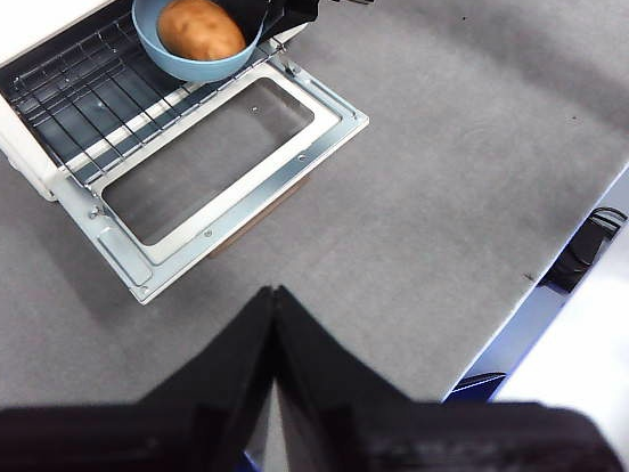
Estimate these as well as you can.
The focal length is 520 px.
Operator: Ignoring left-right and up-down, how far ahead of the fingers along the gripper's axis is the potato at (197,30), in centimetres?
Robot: About 39.5 cm.
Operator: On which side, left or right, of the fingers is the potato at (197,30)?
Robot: Left.
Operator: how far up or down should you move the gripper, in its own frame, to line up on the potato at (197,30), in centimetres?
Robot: 5.0 cm up.
